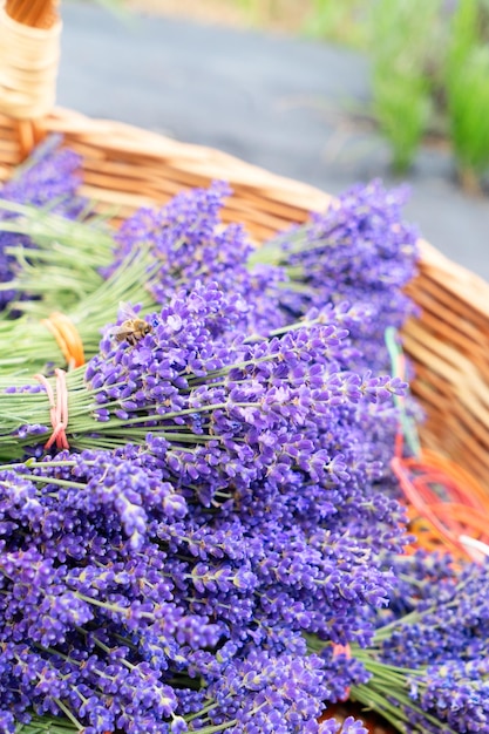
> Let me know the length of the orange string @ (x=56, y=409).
1.4 in
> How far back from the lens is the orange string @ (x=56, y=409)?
22.0 in
